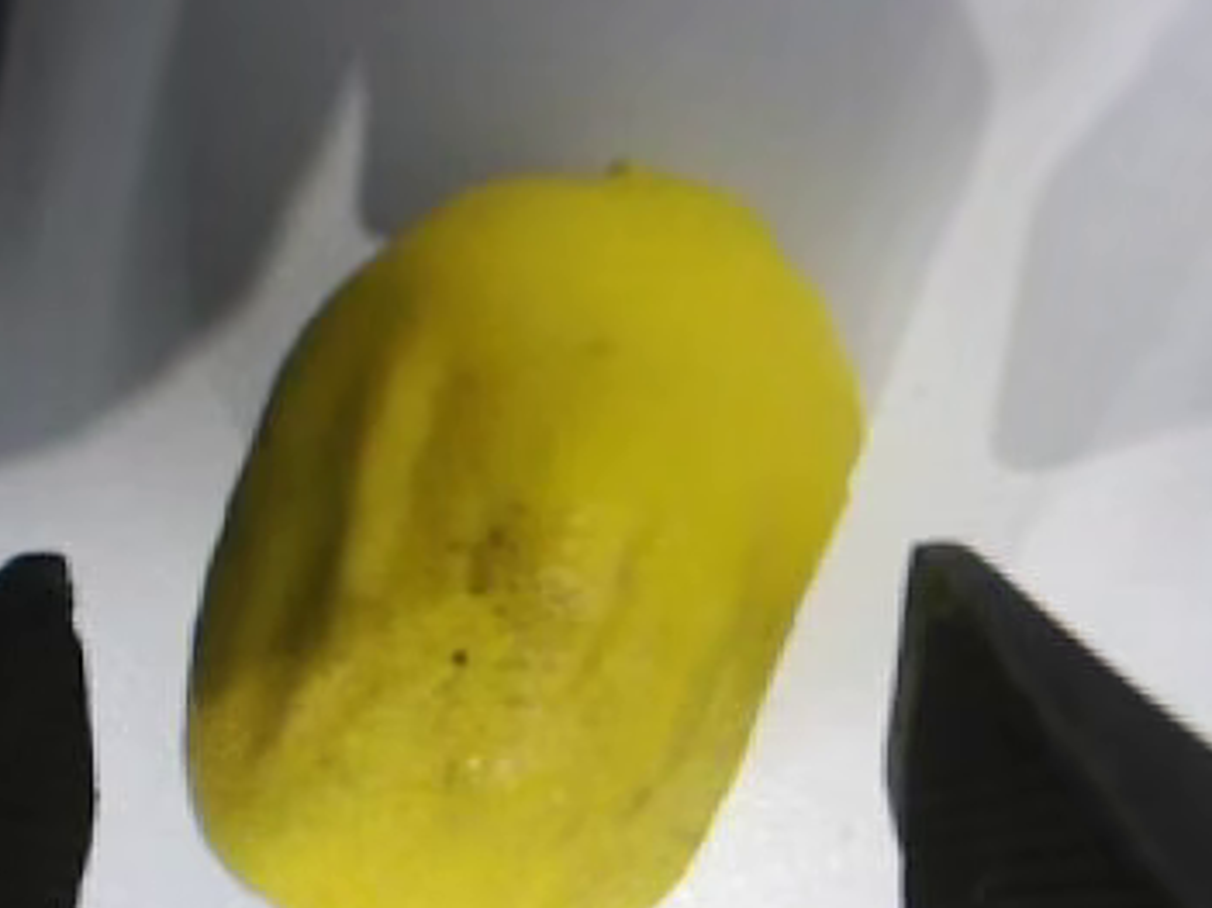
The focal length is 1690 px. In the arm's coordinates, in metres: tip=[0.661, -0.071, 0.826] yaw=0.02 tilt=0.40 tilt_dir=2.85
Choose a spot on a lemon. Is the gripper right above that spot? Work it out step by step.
Lemon: pixel (519, 630)
Where the gripper would land: (477, 665)
Gap right in the picture ≈ 0.005 m
Gap up in the picture ≈ 0.005 m
Picture right, in the arm's axes = (cos(yaw), sin(yaw)) = (cos(0.02), sin(0.02)) = (1.000, 0.020)
Picture up, in the arm's axes = (-sin(yaw), cos(yaw)) = (-0.020, 1.000)
Move = gap right × picture right + gap up × picture up = 0.005 × (1.000, 0.020) + 0.005 × (-0.020, 1.000) = (0.005, 0.005) m
Target = tip + move = (0.661, -0.071) + (0.005, 0.005) = (0.666, -0.066) m
Distance to move = √(0.005² + 0.005²) = 0.007 m
Lined up (within 0.02 m)? 0.007 < 0.02, so yes
